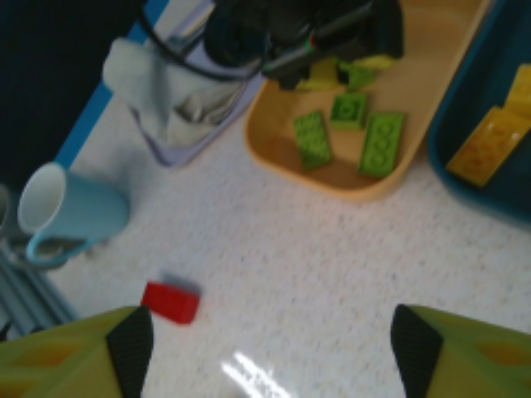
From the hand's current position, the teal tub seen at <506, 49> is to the right.
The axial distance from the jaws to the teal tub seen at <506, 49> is 25.6 cm.
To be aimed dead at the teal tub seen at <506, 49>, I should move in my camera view up.
